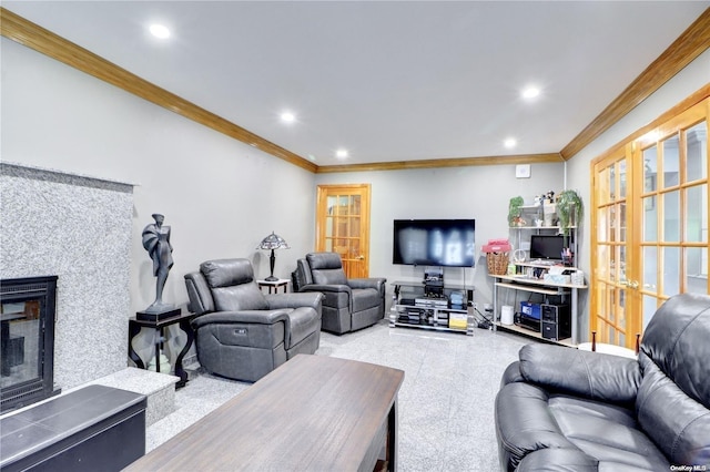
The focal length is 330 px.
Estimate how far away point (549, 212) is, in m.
4.48
